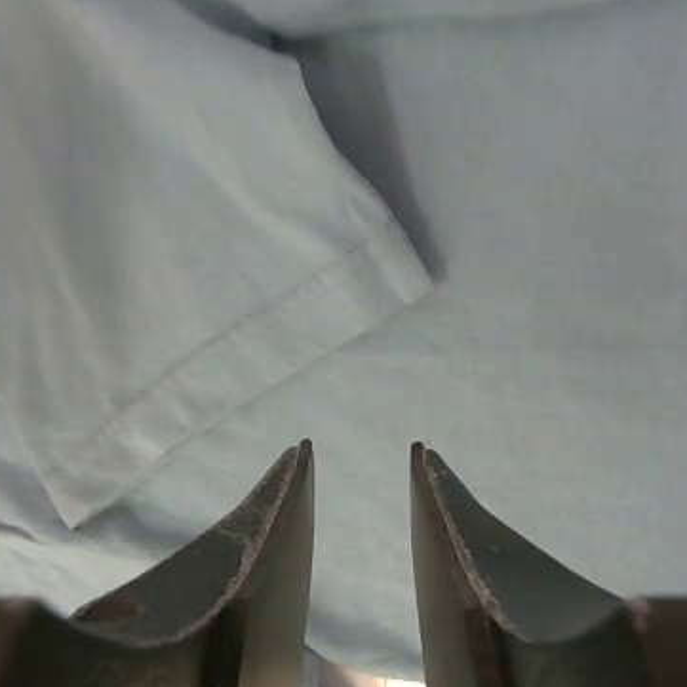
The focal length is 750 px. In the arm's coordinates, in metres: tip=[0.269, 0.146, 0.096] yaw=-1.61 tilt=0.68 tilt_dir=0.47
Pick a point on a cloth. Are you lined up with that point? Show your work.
Cloth: at (82, 269)
Going straight down, the gripper lands at: (467, 353)
Error right in the image ≈ -0.143 m
Error up in the image ≈ 0.018 m
Image right, in the arm's axes = (cos(yaw), sin(yaw)) = (cos(-1.61), sin(-1.61)) = (-0.039, -0.999)
Image up, in the arm's axes = (-sin(yaw), cos(yaw)) = (0.999, -0.039)
Move = error right × image right + error up × image up = -0.143 × (-0.039, -0.999) + 0.018 × (0.999, -0.039) = (0.024, 0.142) m
Target = tip + move = (0.269, 0.146) + (0.024, 0.142) = (0.293, 0.288) m
Length of the move = √(0.024² + 0.142²) = 0.144 m
Lined up (within 0.02 m)? 0.144 ≥ 0.02, so no
